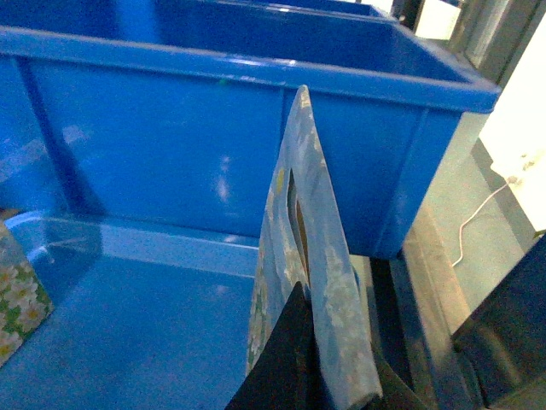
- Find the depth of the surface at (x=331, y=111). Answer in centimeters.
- 22.2 cm
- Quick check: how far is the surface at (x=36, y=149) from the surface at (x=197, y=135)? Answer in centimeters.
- 13.5 cm
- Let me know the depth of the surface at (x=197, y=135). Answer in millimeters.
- 243 mm
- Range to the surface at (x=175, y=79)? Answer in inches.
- 8.7 in
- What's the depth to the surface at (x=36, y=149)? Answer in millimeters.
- 267 mm
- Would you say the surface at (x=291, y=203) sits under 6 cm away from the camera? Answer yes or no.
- no
